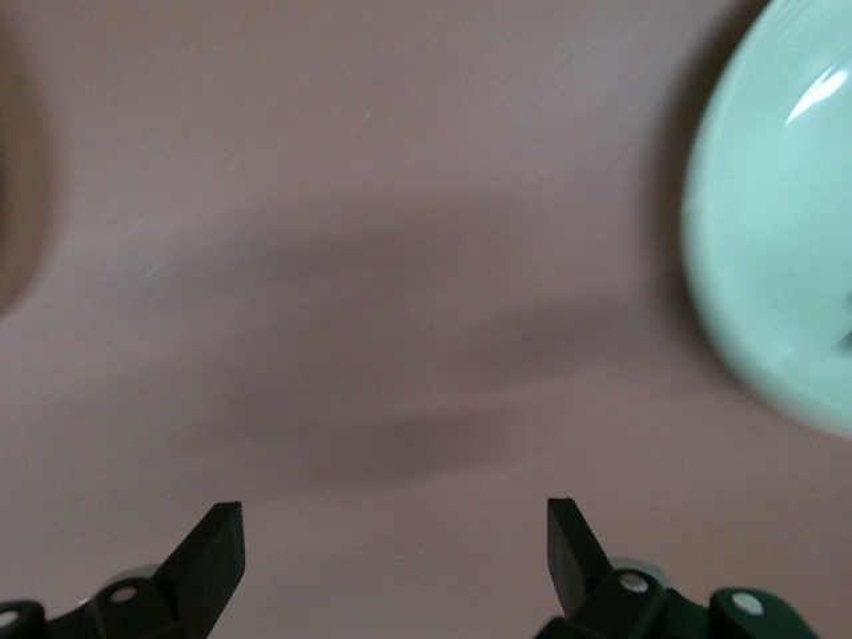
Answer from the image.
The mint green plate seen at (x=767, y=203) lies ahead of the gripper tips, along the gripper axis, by 4.7 cm.
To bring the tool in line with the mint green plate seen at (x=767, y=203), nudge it right.
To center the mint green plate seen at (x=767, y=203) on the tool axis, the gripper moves 14.4 cm right and 10.1 cm up.
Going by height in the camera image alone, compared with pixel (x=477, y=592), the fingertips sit higher.
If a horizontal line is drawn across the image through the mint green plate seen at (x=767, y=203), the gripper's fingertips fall below it.
